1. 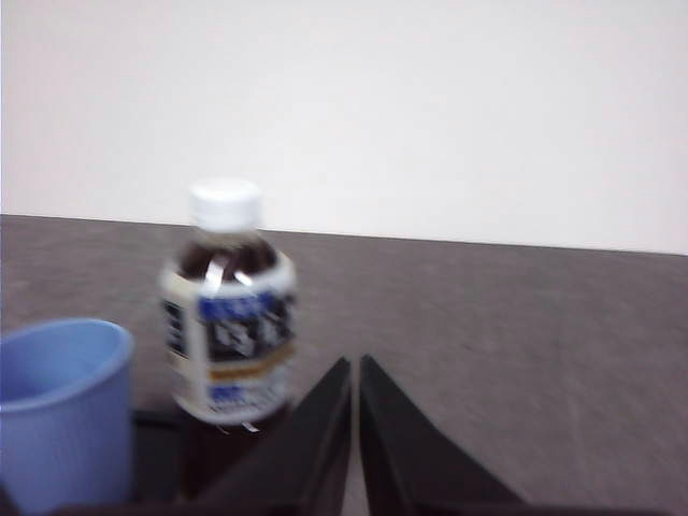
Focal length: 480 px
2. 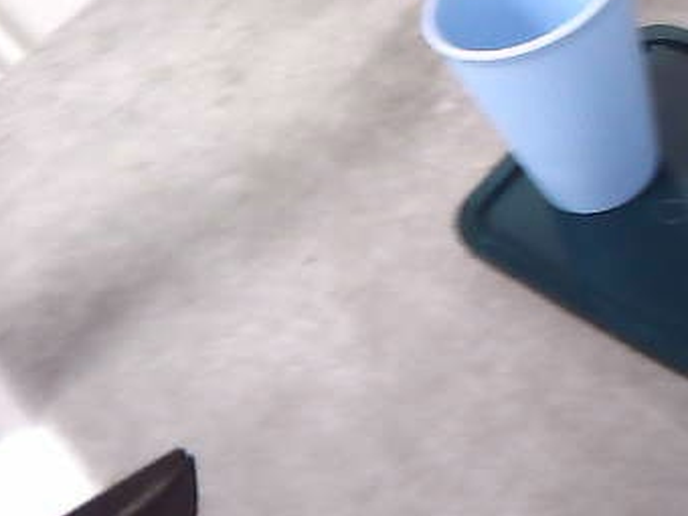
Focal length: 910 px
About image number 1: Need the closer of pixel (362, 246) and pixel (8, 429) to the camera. Pixel (8, 429).
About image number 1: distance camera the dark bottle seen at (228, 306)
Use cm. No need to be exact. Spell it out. Twenty-one centimetres.
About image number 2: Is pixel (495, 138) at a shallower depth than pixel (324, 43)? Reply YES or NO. YES.
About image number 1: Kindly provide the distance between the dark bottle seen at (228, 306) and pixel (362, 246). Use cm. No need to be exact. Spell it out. Fifty centimetres.
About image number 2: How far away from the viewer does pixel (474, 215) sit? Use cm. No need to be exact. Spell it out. Forty-four centimetres.
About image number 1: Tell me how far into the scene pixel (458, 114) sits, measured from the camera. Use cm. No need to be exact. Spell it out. Sixty-six centimetres.
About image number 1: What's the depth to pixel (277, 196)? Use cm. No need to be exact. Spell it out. Seventy-three centimetres.
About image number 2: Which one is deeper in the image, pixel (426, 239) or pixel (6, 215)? Pixel (6, 215).
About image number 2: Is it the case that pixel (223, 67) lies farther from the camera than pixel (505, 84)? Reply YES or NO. YES.
